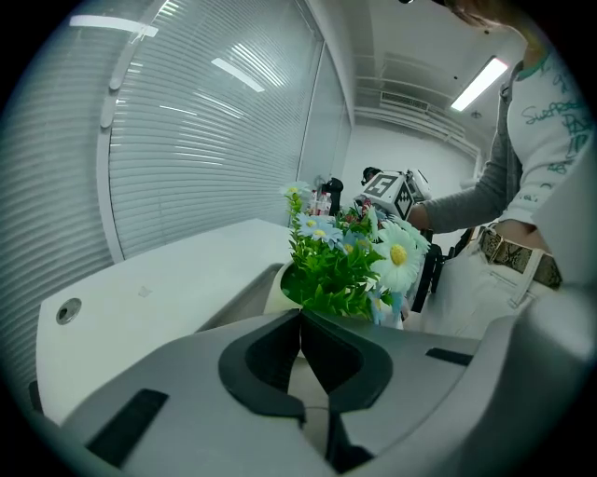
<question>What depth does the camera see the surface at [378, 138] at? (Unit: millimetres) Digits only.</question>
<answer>2386</answer>
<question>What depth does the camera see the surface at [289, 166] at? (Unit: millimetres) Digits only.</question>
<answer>944</answer>
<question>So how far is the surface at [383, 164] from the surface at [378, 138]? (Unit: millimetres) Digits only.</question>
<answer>609</answer>
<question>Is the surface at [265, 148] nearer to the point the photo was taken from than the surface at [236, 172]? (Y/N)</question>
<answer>N</answer>
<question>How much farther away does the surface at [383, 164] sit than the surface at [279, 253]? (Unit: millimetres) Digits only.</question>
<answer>2072</answer>
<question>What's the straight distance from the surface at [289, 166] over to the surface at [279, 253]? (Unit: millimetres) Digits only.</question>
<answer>792</answer>
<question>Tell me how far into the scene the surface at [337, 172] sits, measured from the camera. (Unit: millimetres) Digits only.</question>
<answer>2320</answer>
